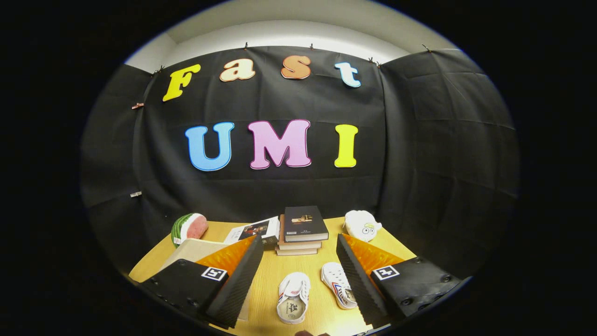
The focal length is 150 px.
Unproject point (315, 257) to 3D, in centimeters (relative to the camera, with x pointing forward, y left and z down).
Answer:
(51.4, -4.9, 37.5)

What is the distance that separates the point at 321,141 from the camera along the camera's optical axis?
891 mm

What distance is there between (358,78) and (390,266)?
1.233 metres

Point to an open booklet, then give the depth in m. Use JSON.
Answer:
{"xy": [254, 229], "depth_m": 0.589}

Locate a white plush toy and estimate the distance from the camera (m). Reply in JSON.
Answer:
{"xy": [363, 225], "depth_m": 0.588}

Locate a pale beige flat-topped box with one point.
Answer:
(193,249)

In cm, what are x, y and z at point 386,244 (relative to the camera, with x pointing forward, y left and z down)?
(53.9, -37.5, 36.2)

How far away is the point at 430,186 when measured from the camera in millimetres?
706

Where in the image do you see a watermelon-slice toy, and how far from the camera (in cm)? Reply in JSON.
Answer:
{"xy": [189, 227], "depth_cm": 50.5}

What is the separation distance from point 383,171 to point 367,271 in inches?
44.07

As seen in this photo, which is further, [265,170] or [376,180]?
[376,180]

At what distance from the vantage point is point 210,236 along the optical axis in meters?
0.615

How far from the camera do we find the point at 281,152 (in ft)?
2.811

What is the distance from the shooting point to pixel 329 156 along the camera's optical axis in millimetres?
917

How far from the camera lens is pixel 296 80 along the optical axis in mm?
781

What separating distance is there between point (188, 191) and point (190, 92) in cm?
75.5

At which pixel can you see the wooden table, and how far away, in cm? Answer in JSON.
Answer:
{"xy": [270, 280], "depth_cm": 38.1}

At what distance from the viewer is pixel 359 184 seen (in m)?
0.997

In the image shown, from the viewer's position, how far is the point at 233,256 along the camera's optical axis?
93 mm

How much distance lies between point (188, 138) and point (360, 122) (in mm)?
1119

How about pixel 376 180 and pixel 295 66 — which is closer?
pixel 295 66
